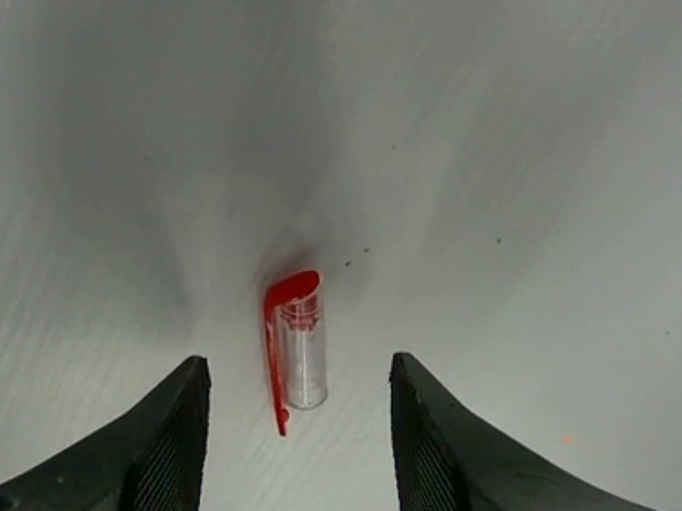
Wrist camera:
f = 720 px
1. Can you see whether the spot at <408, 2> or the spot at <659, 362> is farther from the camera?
spot at <659, 362>
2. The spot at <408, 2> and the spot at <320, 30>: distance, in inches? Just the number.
0.6
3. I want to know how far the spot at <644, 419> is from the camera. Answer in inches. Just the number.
9.2
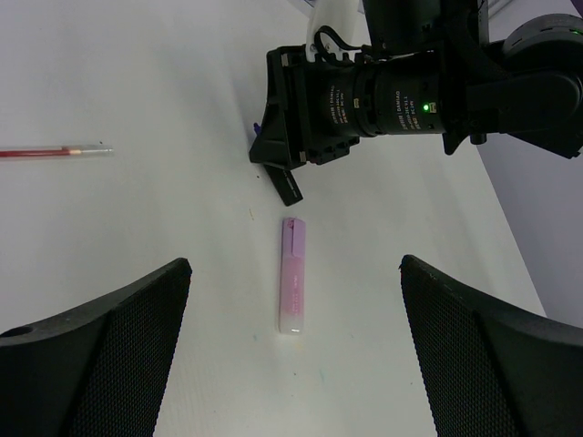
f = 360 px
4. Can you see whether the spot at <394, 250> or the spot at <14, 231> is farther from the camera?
spot at <394, 250>
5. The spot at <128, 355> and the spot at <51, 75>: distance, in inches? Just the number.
11.7
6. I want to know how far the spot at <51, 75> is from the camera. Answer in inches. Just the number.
11.6
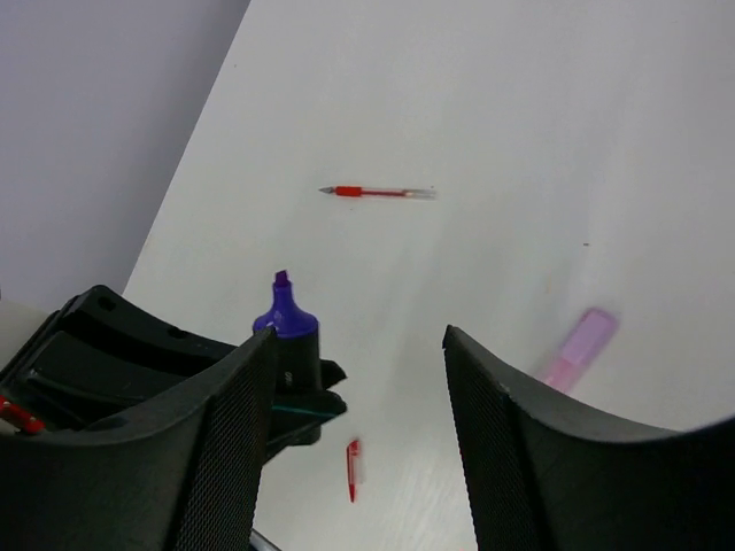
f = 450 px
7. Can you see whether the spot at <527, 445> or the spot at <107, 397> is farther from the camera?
spot at <107, 397>
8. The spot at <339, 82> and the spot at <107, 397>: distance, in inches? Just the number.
18.4
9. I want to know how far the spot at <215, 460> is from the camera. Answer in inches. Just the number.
3.5
